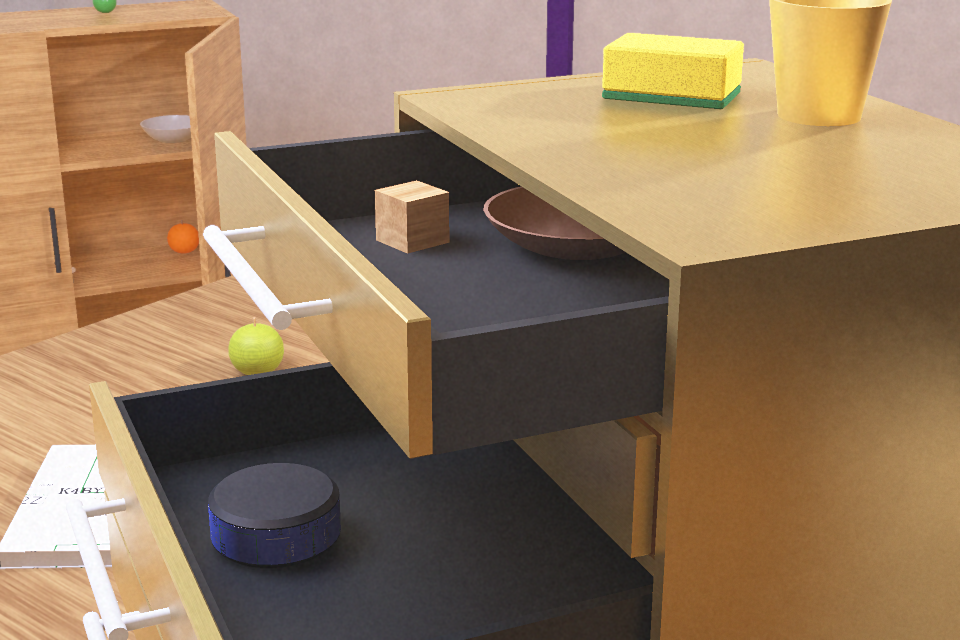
The can at column 274, row 515 lies at roughly 91 cm from the camera.
The photo places the spot at pixel column 443, row 7 at a depth of 407 cm.
The sponge at column 673, row 70 has a depth from the camera of 100 cm.
